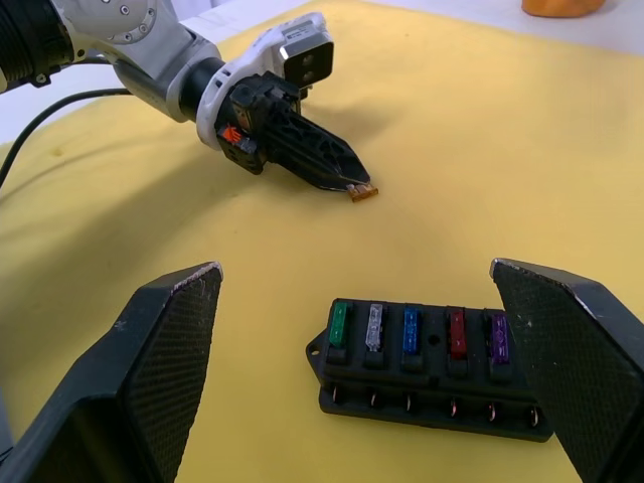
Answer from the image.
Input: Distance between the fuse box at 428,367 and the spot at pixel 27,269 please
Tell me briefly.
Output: Roughly 26.9 cm.
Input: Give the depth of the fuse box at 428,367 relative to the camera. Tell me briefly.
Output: About 14.7 cm from the camera.
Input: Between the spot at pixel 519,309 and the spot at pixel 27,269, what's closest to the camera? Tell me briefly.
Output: The spot at pixel 519,309, I think.
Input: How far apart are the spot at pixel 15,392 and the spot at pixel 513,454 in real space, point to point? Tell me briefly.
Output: About 24.3 cm, straight-line.
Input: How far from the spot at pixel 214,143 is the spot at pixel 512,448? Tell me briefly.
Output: Somewhere around 24.4 cm.
